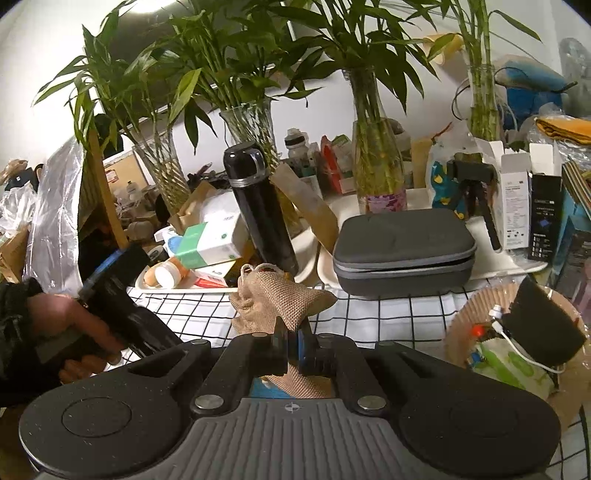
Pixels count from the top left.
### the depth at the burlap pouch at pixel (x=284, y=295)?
~14.1 centimeters

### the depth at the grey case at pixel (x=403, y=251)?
~34.7 centimeters

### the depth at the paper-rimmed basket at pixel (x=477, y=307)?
~30.9 centimeters

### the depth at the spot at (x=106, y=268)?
~23.4 centimeters

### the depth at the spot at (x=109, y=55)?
~36.7 centimeters

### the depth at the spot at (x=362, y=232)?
~41.5 centimeters

